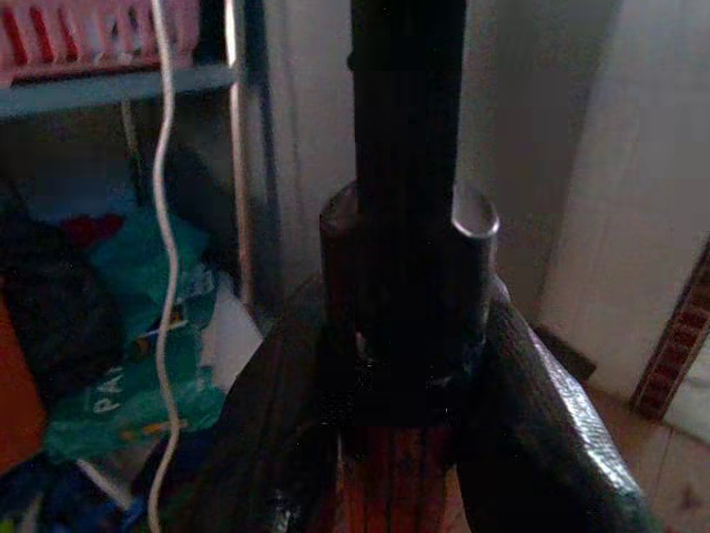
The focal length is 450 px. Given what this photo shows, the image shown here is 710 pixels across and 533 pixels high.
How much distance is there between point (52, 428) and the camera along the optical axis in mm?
492

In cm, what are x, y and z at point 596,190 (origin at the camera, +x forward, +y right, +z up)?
(99.2, 52.2, 16.1)

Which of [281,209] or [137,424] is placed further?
[281,209]

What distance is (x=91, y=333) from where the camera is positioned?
519 millimetres

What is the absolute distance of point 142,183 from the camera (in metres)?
0.82

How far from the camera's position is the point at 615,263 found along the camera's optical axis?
3.360ft

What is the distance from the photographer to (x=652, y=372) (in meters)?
1.05

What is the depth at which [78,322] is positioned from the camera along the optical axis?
19.82 inches

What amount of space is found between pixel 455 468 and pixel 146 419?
54.6 centimetres

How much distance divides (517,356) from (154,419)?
0.56 metres

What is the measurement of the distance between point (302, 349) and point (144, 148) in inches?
33.78

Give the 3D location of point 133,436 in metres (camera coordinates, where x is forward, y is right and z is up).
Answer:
(0.520, -0.259, -0.200)

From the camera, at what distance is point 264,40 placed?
1.771ft

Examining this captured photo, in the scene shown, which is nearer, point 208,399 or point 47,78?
point 47,78

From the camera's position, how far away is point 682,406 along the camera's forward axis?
3.669 ft

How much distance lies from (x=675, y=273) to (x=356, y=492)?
110.2cm
